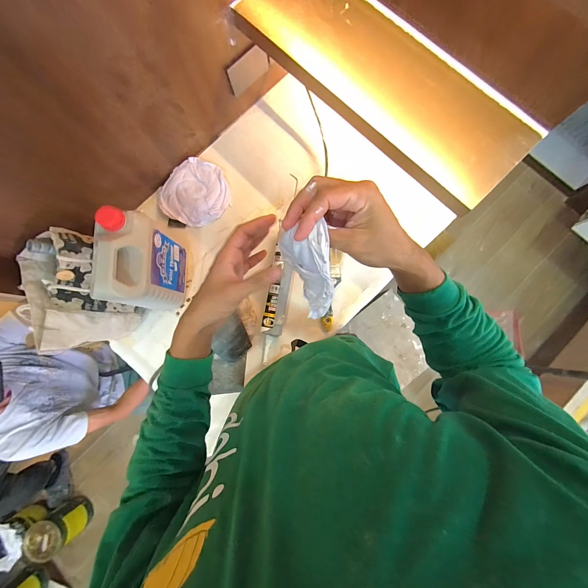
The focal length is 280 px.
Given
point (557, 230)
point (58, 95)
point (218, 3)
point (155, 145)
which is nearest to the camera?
point (58, 95)

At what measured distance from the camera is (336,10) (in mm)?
519

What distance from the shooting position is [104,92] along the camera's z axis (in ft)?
1.600

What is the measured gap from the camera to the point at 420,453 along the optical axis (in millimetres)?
207

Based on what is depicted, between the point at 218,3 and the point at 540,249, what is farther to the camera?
the point at 540,249

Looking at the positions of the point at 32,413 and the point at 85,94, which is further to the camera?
the point at 32,413

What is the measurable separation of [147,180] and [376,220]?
649 millimetres

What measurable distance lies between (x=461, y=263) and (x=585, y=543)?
144.5cm

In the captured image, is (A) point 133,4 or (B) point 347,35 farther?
(B) point 347,35

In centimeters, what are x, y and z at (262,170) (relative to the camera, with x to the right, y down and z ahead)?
(-8.6, -34.1, 76.4)

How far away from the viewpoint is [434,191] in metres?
0.496

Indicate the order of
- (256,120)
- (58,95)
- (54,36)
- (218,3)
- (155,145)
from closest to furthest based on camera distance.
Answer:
1. (54,36)
2. (58,95)
3. (218,3)
4. (155,145)
5. (256,120)

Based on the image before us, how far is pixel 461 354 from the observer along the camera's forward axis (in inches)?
13.70

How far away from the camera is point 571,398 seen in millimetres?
985

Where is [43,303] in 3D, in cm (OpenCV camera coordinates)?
(-51.7, 1.9, 57.0)

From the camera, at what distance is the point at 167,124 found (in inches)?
24.18

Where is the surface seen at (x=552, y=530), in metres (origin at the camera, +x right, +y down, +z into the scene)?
(0.143, 0.131, 0.153)

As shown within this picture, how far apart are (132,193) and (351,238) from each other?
0.653 metres

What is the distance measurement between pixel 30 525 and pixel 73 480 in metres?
0.182

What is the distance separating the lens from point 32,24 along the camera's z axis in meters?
0.376

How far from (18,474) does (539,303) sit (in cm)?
235.6

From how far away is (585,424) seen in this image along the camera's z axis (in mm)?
1001

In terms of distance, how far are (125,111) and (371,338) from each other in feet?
3.411
